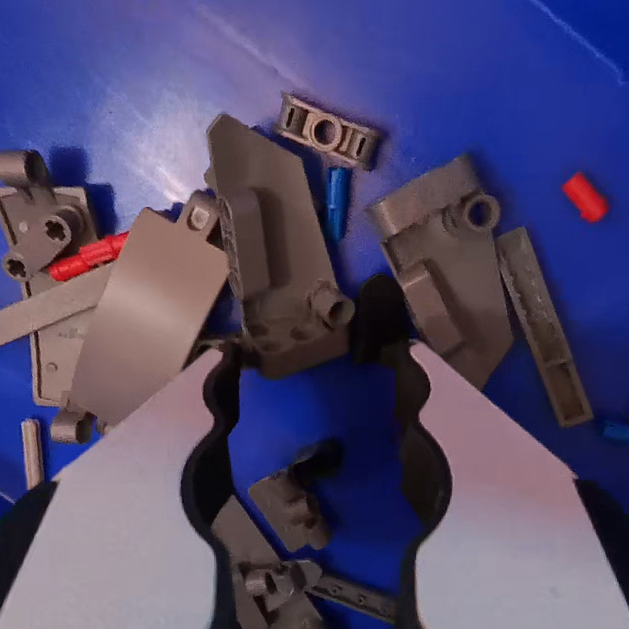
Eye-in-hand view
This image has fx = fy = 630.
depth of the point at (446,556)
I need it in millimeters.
Close to 76 mm.
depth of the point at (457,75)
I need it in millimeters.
Close to 141 mm.
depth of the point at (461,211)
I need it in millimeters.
Close to 141 mm.
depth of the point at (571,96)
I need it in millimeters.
Close to 138 mm.
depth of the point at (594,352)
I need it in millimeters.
Close to 150 mm.
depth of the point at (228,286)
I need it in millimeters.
Close to 158 mm.
